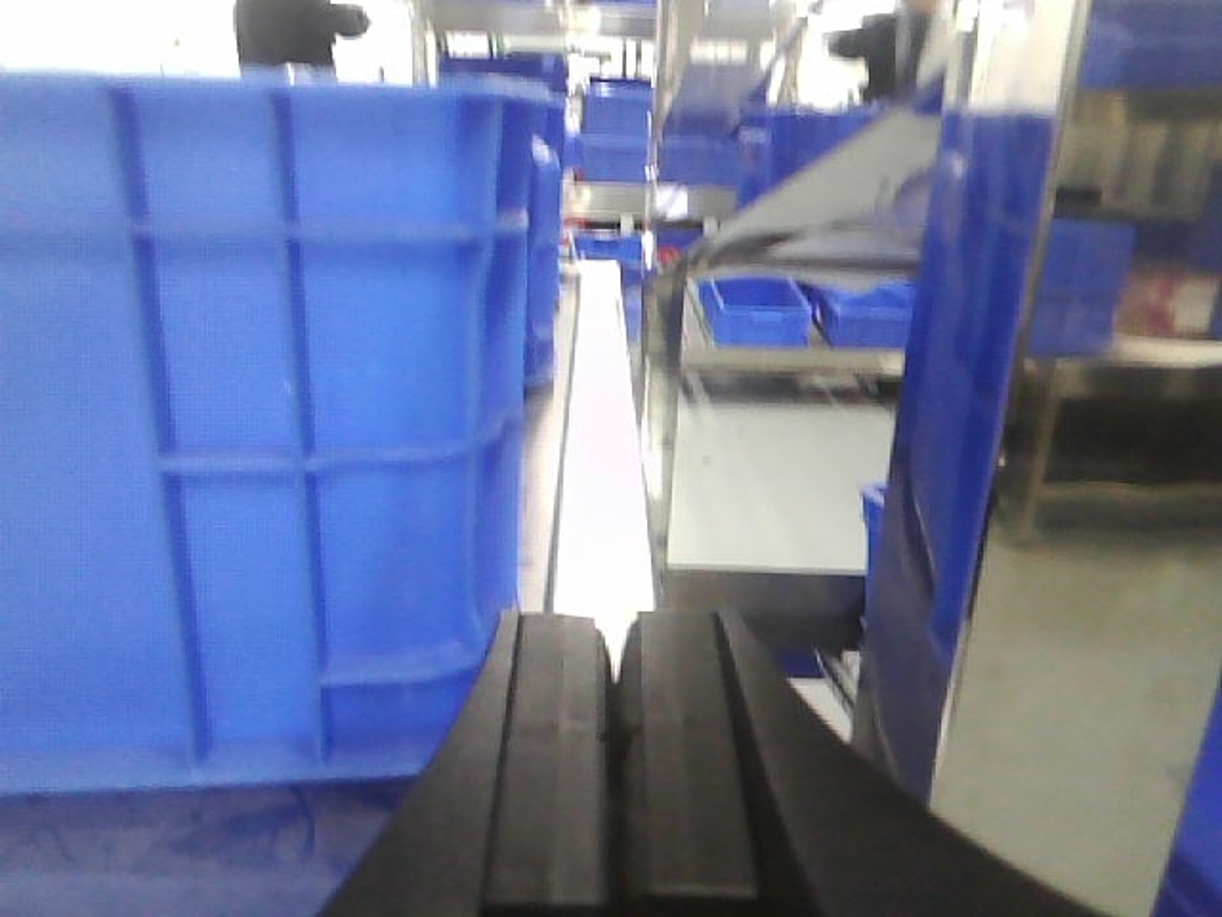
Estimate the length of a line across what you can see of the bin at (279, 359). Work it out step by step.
Real size ≈ 15.4 cm
Edge pixels: (279, 79), (279, 782)
Apparent size = 782 - 79 = 703 px
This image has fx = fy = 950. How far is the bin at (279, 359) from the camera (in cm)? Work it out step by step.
Distance = focal length · real size / apparent size = 950 · 15.4 / 703 = 20.8 cm
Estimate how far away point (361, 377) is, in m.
0.20
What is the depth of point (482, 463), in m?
0.22
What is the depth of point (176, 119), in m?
0.18
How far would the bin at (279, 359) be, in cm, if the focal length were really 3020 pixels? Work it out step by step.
Distance = focal length · real size / apparent size = 3020 · 15.4 / 703 = 66.2 cm
